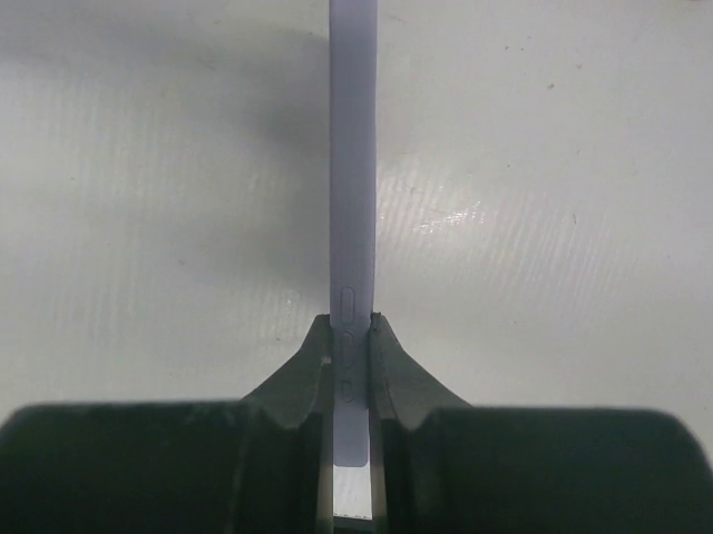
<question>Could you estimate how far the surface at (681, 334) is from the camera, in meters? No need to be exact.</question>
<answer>0.27 meters.</answer>
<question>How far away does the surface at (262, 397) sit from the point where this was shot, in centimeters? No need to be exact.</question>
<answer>8 centimeters.</answer>
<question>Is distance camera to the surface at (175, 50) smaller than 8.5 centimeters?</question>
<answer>No.</answer>
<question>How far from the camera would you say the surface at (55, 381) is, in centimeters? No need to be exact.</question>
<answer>21 centimeters.</answer>
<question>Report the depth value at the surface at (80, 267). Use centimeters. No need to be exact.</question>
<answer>20 centimeters.</answer>
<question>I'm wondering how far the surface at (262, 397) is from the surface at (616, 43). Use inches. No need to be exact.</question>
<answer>10 inches.</answer>
